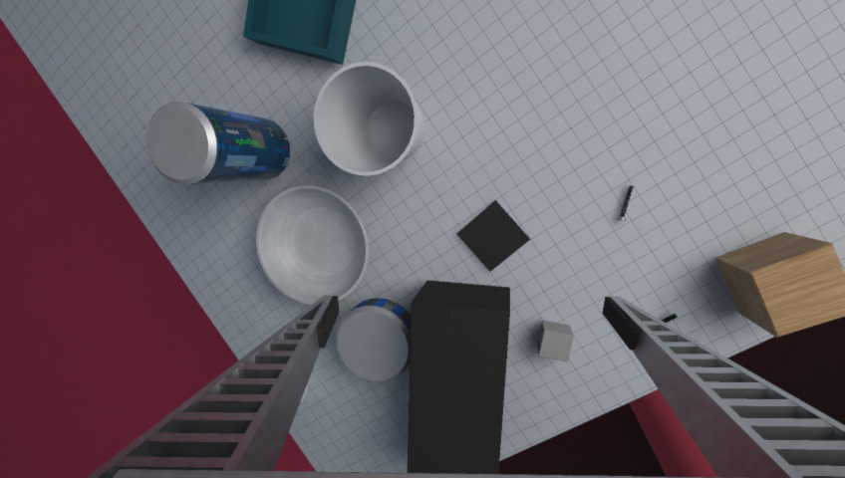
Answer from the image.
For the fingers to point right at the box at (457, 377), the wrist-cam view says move down.
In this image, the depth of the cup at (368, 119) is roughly 40.9 centimetres.
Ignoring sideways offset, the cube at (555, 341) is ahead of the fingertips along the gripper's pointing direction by 23.6 centimetres.
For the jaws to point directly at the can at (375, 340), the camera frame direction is down.
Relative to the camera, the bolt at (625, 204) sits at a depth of 37.5 centimetres.
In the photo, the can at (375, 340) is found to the left of the gripper.
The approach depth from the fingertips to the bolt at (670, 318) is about 24.1 centimetres.
